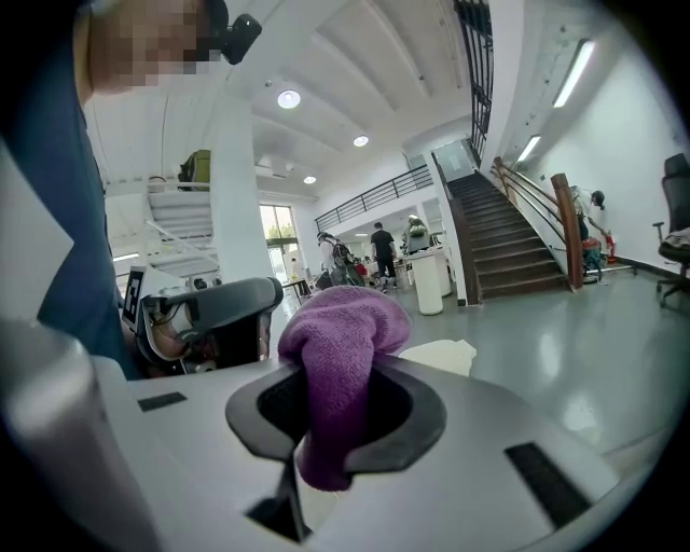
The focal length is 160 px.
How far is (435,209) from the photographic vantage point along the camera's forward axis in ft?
19.18

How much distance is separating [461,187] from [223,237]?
5.61 m

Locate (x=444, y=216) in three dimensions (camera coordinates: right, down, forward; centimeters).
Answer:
(122.8, -66.7, 171.4)

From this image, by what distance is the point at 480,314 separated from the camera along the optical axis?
1413 millimetres

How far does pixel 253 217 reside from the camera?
2.808ft

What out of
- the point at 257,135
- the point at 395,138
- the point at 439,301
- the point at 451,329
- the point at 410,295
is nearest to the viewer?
the point at 451,329

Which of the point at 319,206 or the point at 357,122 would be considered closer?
the point at 357,122

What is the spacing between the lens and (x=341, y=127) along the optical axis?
186.72 inches

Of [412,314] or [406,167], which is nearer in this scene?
[412,314]

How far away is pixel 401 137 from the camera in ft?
17.16

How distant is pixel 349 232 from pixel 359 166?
9.949ft

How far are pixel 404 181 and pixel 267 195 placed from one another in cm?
575.7

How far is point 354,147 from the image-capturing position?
5880mm

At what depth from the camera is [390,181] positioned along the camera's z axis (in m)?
5.81

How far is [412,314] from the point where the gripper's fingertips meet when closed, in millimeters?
2197

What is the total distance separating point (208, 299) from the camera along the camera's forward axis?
0.11 m

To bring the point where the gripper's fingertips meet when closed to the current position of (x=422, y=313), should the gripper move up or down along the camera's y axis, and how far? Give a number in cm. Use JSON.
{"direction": "down", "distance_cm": 47.3}

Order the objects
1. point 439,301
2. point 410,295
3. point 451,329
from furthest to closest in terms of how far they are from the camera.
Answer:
point 410,295, point 439,301, point 451,329

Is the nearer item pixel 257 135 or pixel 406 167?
pixel 257 135

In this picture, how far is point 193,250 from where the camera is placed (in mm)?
762

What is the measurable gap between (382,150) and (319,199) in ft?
12.84

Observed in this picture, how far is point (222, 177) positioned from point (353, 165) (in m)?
7.36

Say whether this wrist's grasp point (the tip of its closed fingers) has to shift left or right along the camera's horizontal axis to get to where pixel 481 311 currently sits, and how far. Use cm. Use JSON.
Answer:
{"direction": "right", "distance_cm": 155.3}

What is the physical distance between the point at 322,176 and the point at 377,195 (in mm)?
3073

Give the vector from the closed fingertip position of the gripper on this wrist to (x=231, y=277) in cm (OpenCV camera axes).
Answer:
(-57.8, -2.1, 65.4)

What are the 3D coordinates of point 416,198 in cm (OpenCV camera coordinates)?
(268.1, -263.1, 530.2)

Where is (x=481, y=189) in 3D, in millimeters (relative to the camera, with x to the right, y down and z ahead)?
(3558, -2115, 3152)
